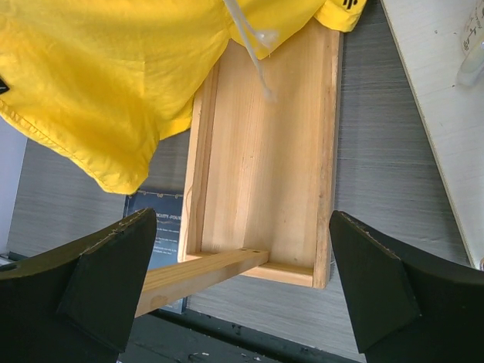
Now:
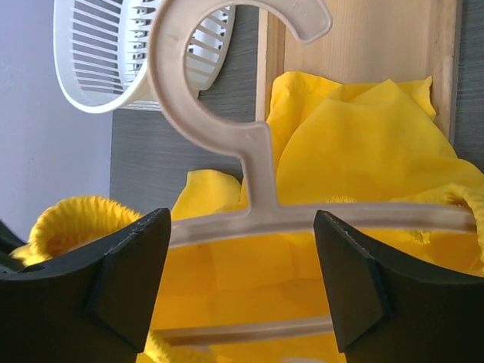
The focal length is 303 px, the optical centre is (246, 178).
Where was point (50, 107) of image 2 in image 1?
out of view
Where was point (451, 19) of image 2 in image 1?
[336, 33]
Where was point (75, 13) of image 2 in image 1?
out of view
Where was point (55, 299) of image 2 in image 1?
on the gripper
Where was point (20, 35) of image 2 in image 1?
out of view
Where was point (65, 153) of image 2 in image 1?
out of view
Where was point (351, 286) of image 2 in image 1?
on the gripper
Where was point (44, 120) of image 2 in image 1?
out of view
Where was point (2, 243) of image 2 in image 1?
moved
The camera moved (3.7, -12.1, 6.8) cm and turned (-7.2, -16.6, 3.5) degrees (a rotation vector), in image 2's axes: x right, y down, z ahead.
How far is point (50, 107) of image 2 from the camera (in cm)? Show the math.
Match in image 1: out of view, so can't triangulate
Estimated depth ≈ 72.0 cm
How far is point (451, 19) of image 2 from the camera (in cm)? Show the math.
Match in image 1: (336, 33)
Lens distortion: small
Without the rotation = (336, 33) rotated by (7.2, 16.6, -3.5) degrees = (443, -53)
Shift in y = -53 - 19 = -72 px
Pixels from centre = -53 - 178 = -231 px
Depth = (focal length · move down - pixels from centre · move ahead) / shift = (303 · (-12.1) - (-231) · 6.8) / (-72) = (-3666.3 - (-1570.8)) / (-72) = -2095.5 / (-72) = 29.1 cm
